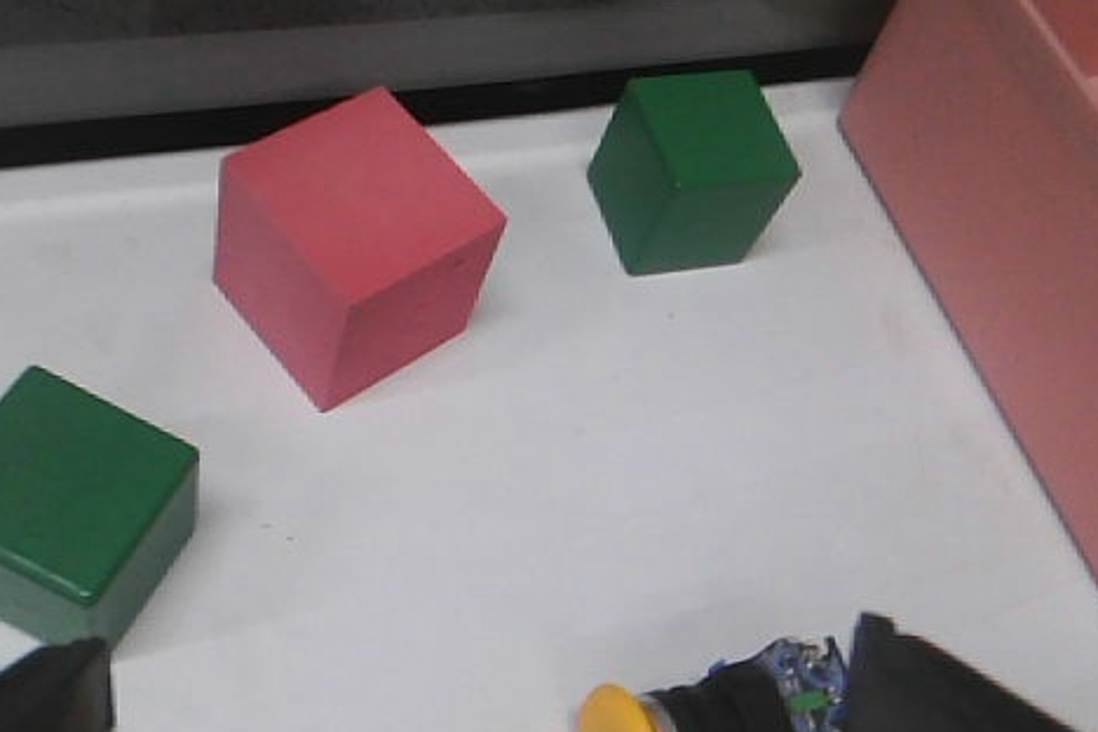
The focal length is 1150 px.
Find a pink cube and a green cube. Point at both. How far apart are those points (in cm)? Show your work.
Pink cube: at (357, 235), depth ~ 32.2 cm
Green cube: at (59, 512), depth ~ 27.5 cm
Gap across the image ~ 10.0 cm
Depth gap = 32.2 - 27.5 = 4.7 cm
Total distance = sqrt(gap across the image**2 + depth gap**2) = sqrt(10.0**2 + 4.7**2) = 11.0 cm
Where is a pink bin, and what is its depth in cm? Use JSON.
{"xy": [1033, 113], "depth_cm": 37.5}
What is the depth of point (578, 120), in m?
0.444
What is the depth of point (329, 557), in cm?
33.9
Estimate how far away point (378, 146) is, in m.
0.339
